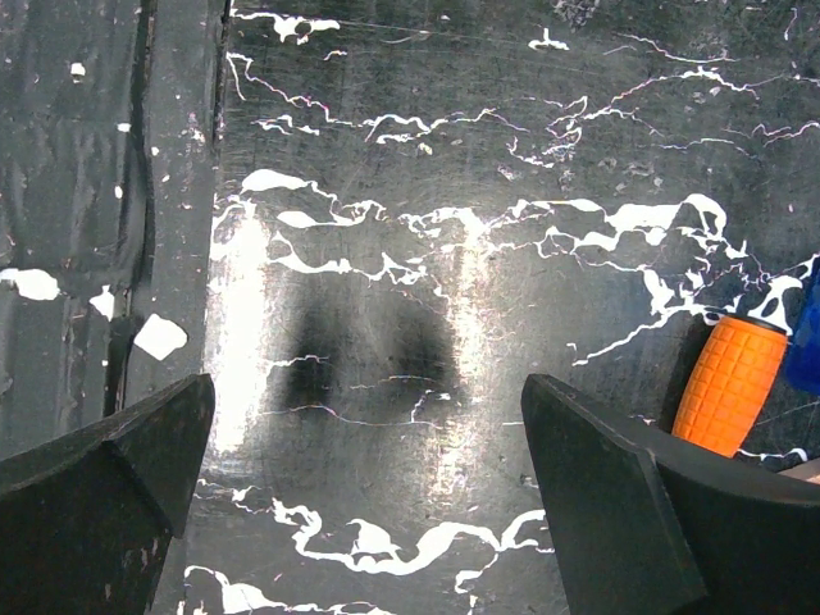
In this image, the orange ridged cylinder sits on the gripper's right.
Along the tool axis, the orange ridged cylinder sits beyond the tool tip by 0.037m.
